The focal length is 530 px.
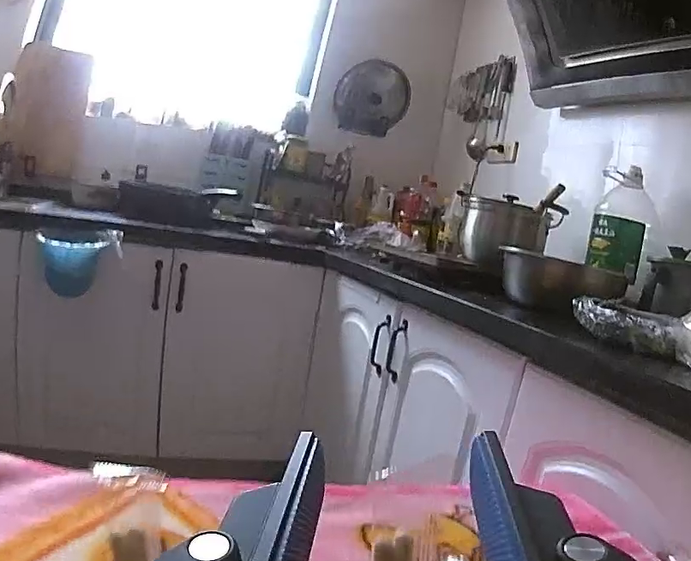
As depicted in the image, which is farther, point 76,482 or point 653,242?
point 653,242

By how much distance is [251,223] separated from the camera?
5.128 ft

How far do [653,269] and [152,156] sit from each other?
5.216 feet

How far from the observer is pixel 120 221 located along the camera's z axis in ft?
4.071

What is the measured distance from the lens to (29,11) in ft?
4.860

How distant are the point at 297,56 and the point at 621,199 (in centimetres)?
137.7

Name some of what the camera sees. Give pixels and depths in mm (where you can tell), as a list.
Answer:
- black kitchen counter (567, 325)
- oil bottle (617, 230): 1022 mm

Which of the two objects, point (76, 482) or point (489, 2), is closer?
point (76, 482)

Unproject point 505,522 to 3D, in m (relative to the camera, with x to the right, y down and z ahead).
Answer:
(0.027, 0.042, 0.082)

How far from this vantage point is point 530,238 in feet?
3.981

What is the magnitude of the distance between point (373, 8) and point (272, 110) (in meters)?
0.586

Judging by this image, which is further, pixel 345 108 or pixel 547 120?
pixel 345 108

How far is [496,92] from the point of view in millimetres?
1761

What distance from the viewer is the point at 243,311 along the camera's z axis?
1384mm

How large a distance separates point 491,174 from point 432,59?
64.4cm

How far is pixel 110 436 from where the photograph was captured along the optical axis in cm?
130.8

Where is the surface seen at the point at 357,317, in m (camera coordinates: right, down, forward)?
(0.029, 0.085, 1.236)

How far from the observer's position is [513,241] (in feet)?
3.990
